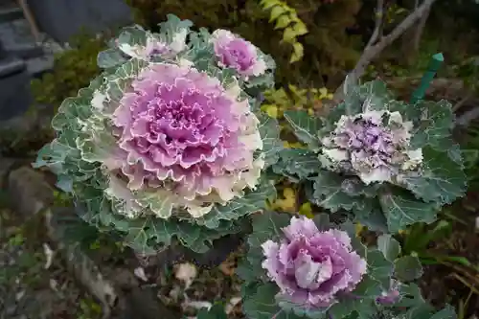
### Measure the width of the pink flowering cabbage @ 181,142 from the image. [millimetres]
Something like 200 mm.

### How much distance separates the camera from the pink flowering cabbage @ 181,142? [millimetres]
979 mm or so.

